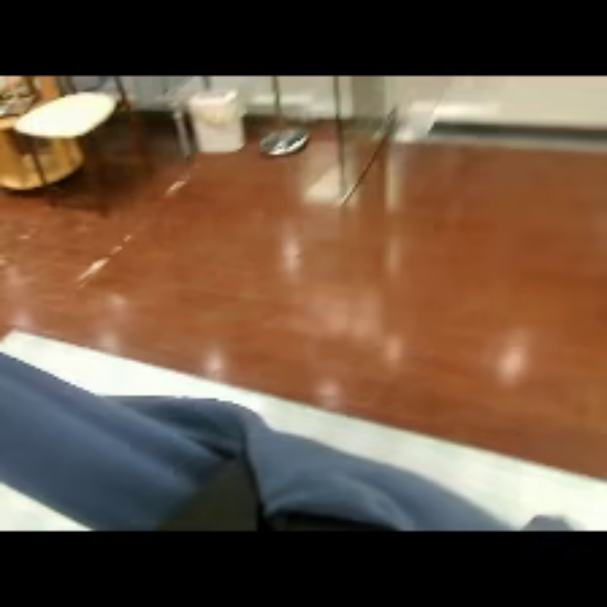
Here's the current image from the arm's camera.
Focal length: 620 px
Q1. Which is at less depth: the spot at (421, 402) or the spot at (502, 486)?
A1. Of the spot at (421, 402) and the spot at (502, 486), the camera is closer to the spot at (502, 486).

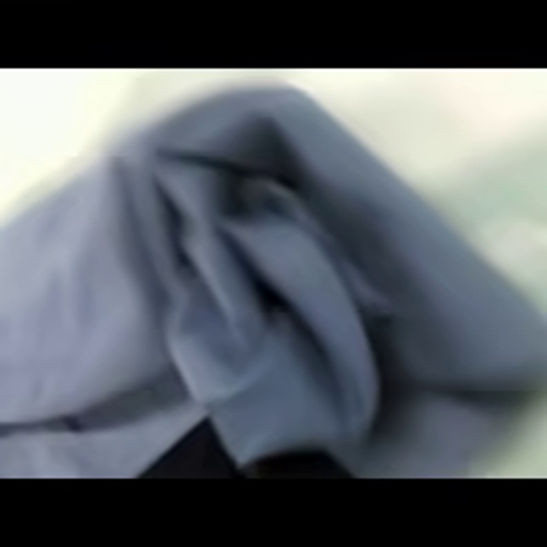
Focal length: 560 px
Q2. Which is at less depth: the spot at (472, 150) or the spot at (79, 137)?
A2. Of the spot at (472, 150) and the spot at (79, 137), the camera is closer to the spot at (472, 150).

